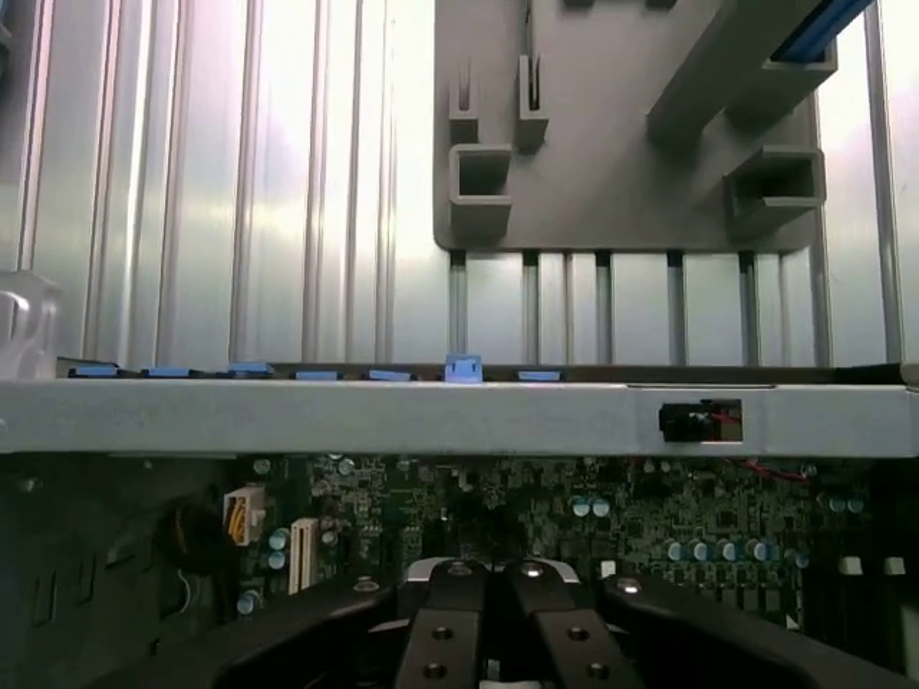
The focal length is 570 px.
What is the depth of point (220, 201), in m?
0.31
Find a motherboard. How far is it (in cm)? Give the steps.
Location: (733, 530)
Endpoints: (263, 530), (860, 546)
Span in pixels = sqrt((860 - 263)**2 + (546 - 530)**2) = 597 px
Real span ~ 28.8 cm
Distance = focal length * real span / span in pixels = 570 * 28.8 / 597 = 27.5 cm
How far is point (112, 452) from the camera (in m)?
0.13
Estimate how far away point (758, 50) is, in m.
0.23
